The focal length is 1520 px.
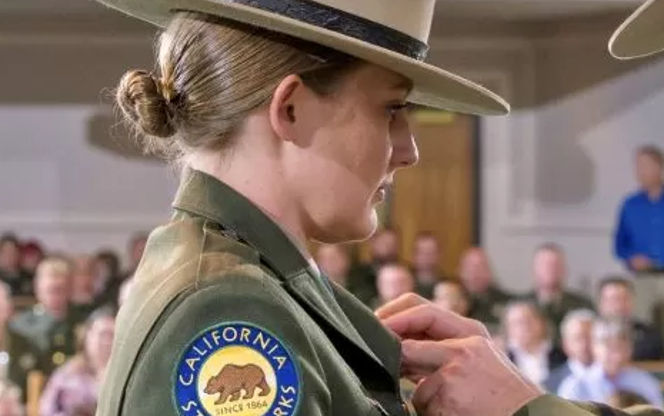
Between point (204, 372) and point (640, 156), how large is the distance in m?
8.70

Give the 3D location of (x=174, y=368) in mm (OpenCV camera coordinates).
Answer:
(-117, 120, 1148)

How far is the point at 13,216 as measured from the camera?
1254 cm

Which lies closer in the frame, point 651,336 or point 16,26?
point 651,336

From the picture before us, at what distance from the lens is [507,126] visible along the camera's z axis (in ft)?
39.9

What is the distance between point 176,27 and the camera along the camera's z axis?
1.37m

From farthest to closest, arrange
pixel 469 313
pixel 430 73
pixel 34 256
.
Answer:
1. pixel 34 256
2. pixel 469 313
3. pixel 430 73

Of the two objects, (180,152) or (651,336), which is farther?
(651,336)

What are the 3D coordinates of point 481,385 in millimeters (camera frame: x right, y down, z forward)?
(137, 162, 1382)

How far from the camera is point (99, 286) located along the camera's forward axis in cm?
855

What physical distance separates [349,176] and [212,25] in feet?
0.57

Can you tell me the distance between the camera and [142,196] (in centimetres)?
1237

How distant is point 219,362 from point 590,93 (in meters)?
10.9

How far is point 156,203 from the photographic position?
1233cm

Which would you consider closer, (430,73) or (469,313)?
(430,73)

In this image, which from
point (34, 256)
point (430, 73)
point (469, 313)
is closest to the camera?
point (430, 73)

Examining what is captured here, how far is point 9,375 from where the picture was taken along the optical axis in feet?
22.2

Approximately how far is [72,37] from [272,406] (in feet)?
37.9

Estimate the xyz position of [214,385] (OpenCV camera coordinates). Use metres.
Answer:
(-0.09, 0.13, 1.13)

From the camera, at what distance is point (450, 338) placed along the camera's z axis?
1.47 m

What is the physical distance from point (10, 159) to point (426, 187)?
3.34 m

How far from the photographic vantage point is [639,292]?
983 centimetres

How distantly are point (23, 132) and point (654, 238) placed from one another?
545cm
